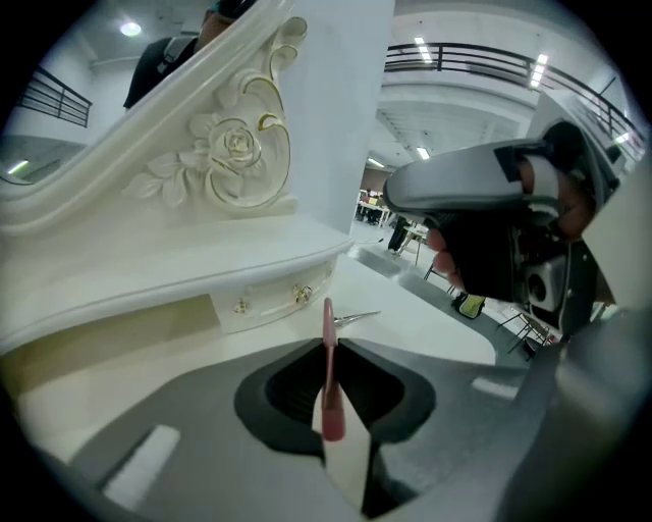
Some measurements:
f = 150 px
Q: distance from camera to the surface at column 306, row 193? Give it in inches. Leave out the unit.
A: 12.8
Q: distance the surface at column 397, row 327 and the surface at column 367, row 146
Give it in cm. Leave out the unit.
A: 49.6
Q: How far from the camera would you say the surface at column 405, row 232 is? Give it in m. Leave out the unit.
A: 3.058
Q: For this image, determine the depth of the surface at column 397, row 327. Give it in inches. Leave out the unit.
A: 8.0
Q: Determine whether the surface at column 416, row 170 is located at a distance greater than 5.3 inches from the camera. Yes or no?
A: no
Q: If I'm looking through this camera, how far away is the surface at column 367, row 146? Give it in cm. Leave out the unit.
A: 39.9
